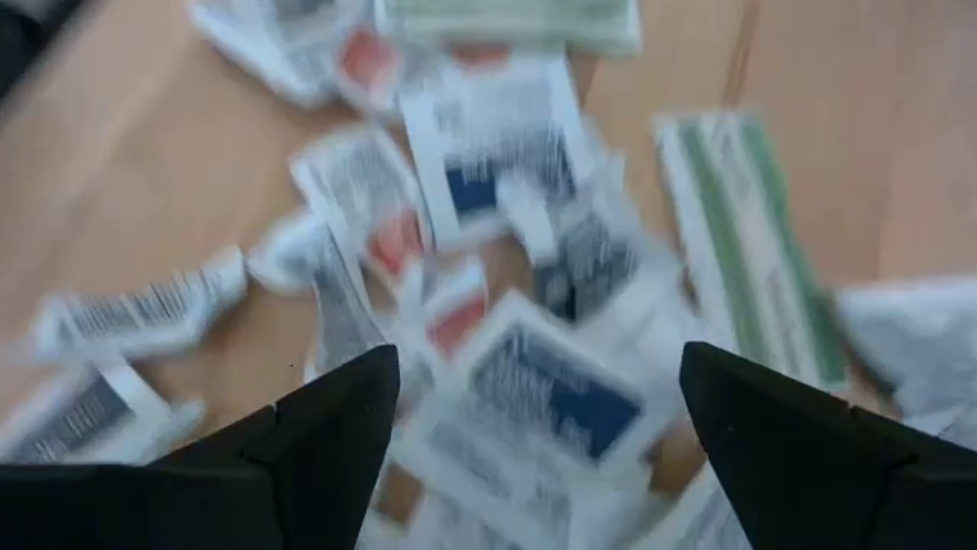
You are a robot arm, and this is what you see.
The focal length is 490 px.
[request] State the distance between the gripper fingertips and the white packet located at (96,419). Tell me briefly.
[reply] Roughly 11 centimetres.
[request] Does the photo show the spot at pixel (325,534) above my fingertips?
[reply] No.
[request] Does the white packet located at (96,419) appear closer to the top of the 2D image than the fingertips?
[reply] No.
